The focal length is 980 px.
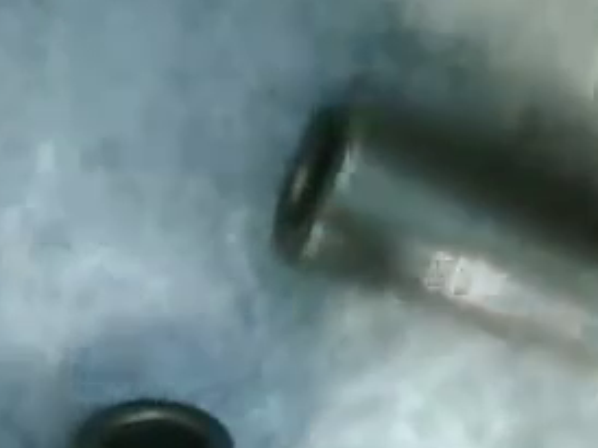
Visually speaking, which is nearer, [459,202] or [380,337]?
[459,202]

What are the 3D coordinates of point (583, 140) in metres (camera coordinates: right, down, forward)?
(0.028, -0.008, 0.104)

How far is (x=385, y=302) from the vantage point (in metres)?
0.111

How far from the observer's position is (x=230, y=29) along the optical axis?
0.097 meters

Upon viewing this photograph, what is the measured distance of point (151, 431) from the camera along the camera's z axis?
0.112 m

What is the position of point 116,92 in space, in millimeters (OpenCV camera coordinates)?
(-18, -13, 99)

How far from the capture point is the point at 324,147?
95 millimetres

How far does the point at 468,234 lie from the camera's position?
3.61 inches

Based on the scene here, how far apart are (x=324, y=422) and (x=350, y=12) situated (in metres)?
0.049

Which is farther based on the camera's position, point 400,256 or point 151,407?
point 151,407

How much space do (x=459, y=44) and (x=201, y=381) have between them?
0.047 metres

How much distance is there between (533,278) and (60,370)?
0.054m

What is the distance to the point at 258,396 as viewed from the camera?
0.380ft

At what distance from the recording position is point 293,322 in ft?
0.366

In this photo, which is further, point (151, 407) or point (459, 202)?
point (151, 407)

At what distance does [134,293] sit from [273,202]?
1.9 cm

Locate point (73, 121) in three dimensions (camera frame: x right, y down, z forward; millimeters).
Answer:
(-23, -10, 100)

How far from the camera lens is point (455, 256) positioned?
92 millimetres

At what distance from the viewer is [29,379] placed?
11.3 cm
